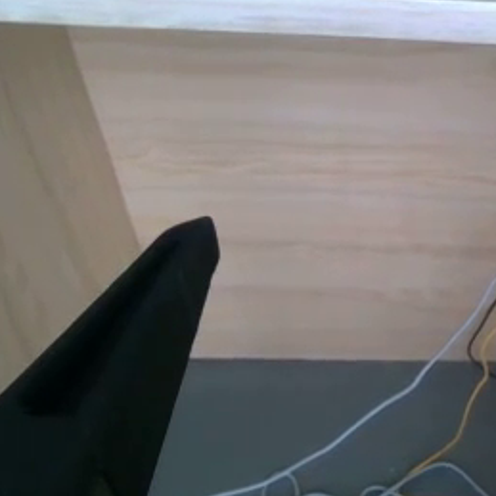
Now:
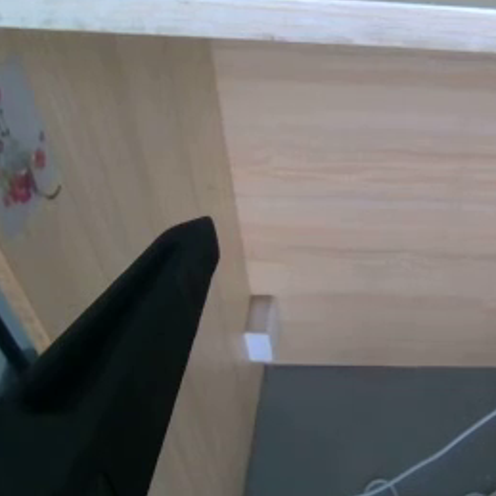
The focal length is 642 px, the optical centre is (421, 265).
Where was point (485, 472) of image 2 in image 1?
[389, 463]
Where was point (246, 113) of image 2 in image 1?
[114, 104]
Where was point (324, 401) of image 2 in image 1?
[236, 392]
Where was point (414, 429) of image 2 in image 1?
[322, 421]
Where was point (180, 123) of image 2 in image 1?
[7, 110]
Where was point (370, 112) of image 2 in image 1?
[236, 102]
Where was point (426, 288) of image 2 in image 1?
[325, 279]
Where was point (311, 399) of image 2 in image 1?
[223, 390]
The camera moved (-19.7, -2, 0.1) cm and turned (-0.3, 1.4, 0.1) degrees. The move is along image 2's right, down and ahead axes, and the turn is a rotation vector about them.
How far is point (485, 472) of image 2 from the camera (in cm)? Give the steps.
In image 1: (389, 463)
Lens distortion: small
Without the rotation = (389, 463) rotated by (0.3, -1.4, -0.1) degrees = (374, 460)
Parallax in x = 374 - 485 = -111 px
Pixels from centre = 374 - 421 = -47 px
Depth = (focal length · move right - pixels from centre · move ahead) / parallax = (642 · (-19.7) - (-47) · 0.1) / (-111) = (-12647.4 - (-4.7)) / (-111) = -12642.7 / (-111) = 113.9 cm
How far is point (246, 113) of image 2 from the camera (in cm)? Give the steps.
In image 1: (114, 104)
Lens distortion: small
Without the rotation = (114, 104) rotated by (0.3, -1.4, -0.1) degrees = (94, 99)
Parallax in x = 94 - 246 = -152 px
Pixels from centre = 94 - 421 = -327 px
Depth = (focal length · move right - pixels from centre · move ahead) / parallax = (642 · (-19.7) - (-327) · 0.1) / (-152) = (-12647.4 - (-32.7)) / (-152) = -12614.7 / (-152) = 83.0 cm
